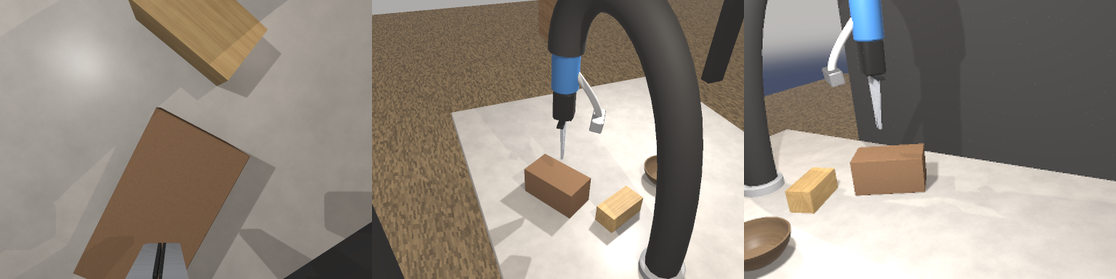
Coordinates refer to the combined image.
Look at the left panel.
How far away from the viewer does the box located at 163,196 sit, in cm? 15.9 cm
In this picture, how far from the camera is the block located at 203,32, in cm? 17.2 cm
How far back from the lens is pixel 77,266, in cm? 16.3 cm
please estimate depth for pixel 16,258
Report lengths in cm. 23.5 cm
